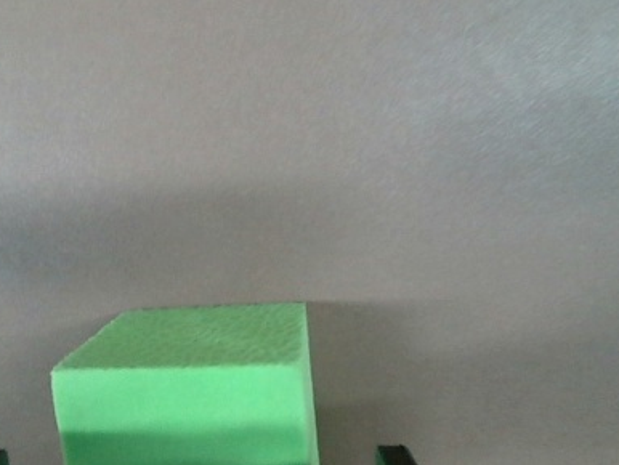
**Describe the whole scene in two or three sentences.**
A bright green block with a textured top sits on a plain grey surface, partly cut off by the bottom edge of the photo. Small dark tips, probably the gripper's, show at the bottom edge. Soft shadows fall across the otherwise empty surface.

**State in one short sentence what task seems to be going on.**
The gripper seems to be approaching a green block, perhaps to pick it up.

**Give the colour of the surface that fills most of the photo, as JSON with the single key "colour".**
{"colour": "grey"}

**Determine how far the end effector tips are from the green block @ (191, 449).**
about 2.9 centimeters

